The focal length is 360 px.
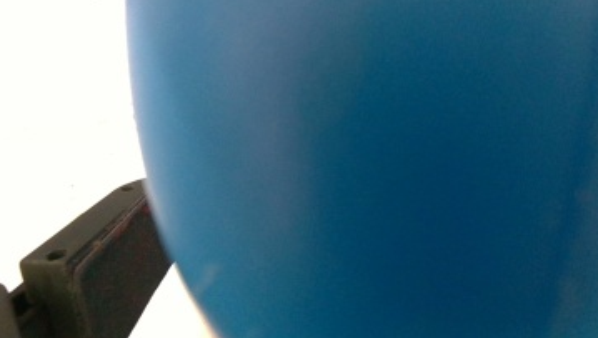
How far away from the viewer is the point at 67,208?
0.618 ft

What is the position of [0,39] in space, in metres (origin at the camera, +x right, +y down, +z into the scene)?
(-0.217, -0.095, 0.267)

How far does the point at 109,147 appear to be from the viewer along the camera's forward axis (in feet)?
0.70

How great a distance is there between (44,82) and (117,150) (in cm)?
8.5

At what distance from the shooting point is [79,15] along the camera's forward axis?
0.943 feet

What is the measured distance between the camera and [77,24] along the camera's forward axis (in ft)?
0.92

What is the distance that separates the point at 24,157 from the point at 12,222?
0.04m

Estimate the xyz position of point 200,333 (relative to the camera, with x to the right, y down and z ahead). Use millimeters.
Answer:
(-42, 70, 156)

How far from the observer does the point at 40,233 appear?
18.0cm

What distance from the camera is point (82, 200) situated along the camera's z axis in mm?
192

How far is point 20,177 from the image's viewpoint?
0.652 feet

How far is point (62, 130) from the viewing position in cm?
21.9

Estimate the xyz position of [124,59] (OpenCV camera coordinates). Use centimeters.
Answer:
(-12.3, -7.8, 25.7)

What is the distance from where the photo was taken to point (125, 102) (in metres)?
0.23
